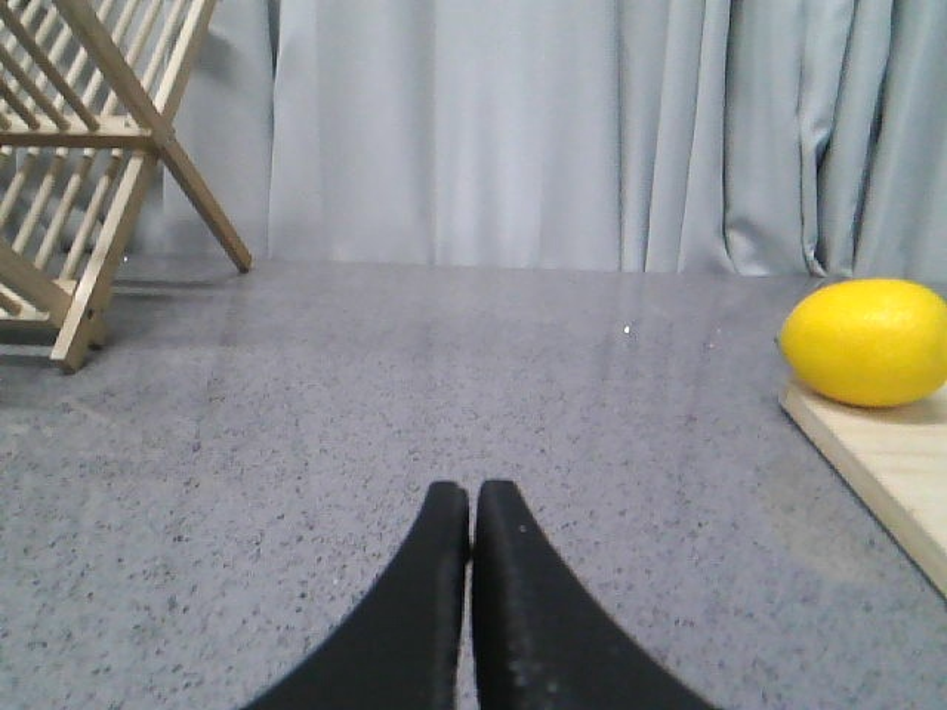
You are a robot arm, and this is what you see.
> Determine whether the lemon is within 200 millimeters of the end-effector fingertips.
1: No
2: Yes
1
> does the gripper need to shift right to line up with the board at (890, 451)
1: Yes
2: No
1
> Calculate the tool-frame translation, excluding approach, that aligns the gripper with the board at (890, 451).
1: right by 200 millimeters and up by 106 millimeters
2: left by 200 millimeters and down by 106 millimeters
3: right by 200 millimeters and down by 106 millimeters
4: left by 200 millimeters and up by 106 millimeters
3
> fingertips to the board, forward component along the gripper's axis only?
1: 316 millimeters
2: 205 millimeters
2
